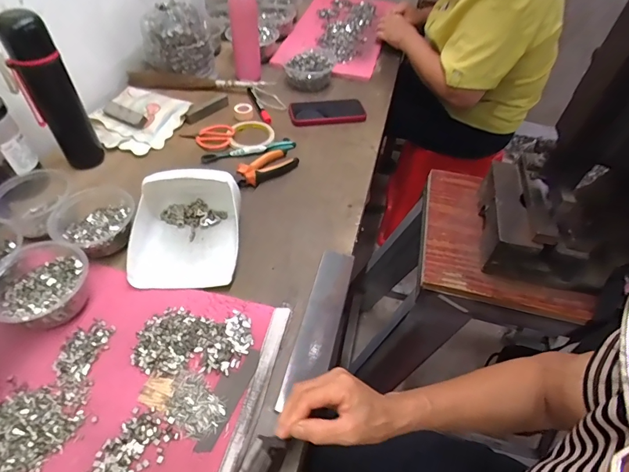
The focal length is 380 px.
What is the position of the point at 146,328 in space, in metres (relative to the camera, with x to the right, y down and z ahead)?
(-0.214, 0.118, 0.490)

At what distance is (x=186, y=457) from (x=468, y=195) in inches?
25.47

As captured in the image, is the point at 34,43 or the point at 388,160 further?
the point at 388,160

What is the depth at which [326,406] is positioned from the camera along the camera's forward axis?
388 millimetres

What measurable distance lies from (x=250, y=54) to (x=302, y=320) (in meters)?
0.701

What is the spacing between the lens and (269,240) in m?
0.615

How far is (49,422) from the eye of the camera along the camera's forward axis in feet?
1.350

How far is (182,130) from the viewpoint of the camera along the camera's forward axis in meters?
0.801

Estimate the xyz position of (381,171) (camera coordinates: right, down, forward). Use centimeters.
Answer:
(32.0, -30.6, 182.9)

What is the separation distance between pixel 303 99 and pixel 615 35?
60.1 centimetres

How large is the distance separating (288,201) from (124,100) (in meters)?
0.444

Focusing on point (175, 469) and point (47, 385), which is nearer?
point (175, 469)

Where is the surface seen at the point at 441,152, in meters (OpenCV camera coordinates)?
(0.414, -0.274, 1.252)

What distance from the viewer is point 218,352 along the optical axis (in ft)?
1.554

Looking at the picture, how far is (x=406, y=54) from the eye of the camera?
1.077 metres

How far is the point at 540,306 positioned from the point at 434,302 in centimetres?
15.9

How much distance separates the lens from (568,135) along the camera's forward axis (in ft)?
1.734

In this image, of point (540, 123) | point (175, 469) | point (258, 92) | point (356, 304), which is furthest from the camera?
point (540, 123)

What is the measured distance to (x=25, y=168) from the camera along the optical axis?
24.41 inches

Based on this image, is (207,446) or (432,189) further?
(432,189)

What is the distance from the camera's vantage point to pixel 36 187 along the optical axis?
64.5 centimetres

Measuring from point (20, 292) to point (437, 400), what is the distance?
0.531m

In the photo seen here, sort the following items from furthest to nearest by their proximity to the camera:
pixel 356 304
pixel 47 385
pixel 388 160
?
pixel 388 160 → pixel 356 304 → pixel 47 385
